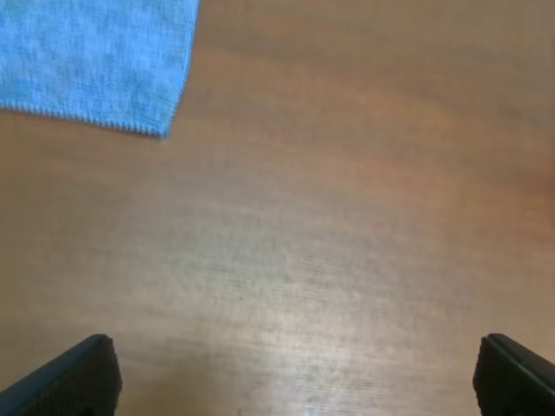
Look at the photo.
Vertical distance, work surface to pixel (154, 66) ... 0.0 cm.
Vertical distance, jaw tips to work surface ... 13.6 cm.
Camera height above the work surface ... 23.6 cm.
